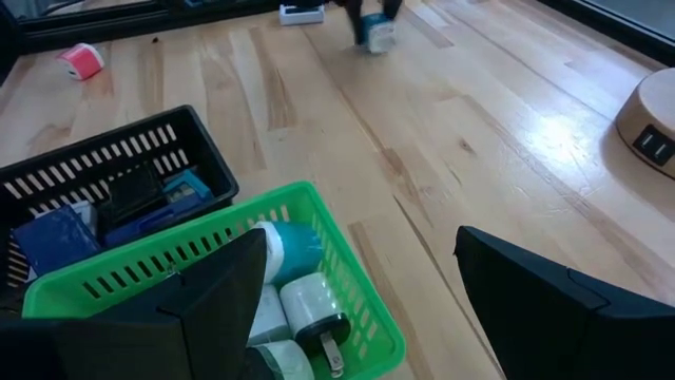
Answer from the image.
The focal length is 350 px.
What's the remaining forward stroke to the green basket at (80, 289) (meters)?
0.053
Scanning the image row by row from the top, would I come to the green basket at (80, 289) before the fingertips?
nope
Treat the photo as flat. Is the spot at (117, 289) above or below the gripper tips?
below
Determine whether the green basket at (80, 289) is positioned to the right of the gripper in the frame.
nope
